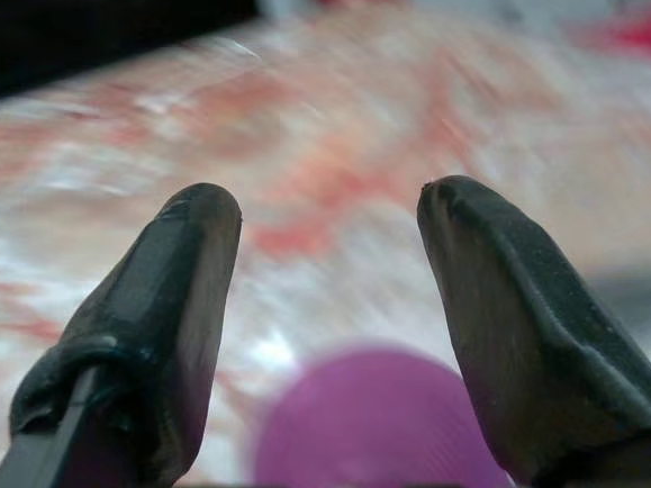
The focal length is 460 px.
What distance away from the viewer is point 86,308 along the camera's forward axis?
0.202ft

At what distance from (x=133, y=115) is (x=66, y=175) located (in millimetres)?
139

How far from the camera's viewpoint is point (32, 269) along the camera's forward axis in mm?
341

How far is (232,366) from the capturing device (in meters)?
0.254

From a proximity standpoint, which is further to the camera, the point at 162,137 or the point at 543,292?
the point at 162,137

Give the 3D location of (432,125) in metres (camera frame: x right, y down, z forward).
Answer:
(0.105, -0.117, 0.451)

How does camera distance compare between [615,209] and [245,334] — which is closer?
[245,334]

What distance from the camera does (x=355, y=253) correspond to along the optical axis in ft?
1.044

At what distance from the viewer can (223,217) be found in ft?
0.282

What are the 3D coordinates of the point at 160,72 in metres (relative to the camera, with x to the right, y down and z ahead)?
(-0.258, -0.267, 0.699)

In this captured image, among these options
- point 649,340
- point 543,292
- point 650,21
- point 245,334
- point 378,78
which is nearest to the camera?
point 543,292

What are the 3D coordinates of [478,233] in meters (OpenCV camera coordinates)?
(0.024, -0.002, 0.074)

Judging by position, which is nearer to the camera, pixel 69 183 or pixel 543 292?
pixel 543 292

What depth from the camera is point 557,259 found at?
0.066m

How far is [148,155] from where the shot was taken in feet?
1.509

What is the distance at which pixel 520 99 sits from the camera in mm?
476

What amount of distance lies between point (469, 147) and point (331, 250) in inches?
6.99

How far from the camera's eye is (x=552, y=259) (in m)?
0.066

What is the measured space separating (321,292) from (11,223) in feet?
0.964

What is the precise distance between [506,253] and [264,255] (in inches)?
10.52

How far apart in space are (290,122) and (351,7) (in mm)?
528

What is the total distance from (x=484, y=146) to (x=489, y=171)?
41mm

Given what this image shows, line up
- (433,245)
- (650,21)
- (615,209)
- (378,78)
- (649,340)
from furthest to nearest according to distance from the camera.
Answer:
(650,21)
(378,78)
(615,209)
(649,340)
(433,245)
